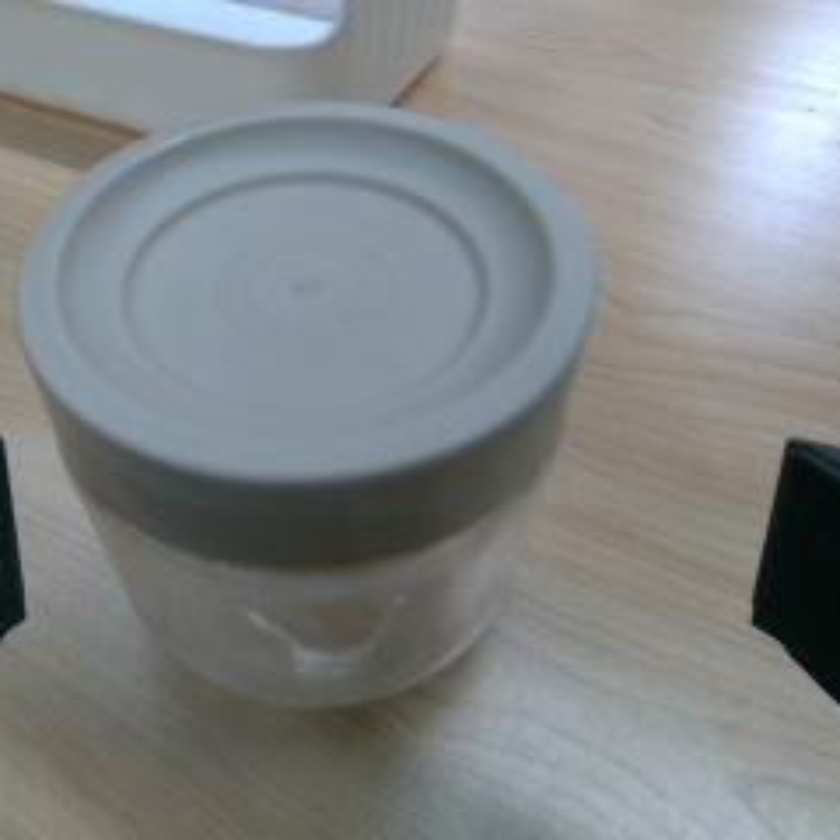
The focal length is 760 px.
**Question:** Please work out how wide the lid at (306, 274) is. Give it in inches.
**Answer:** 2.7 inches

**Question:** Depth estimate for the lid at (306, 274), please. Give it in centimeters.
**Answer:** 11.1 centimeters

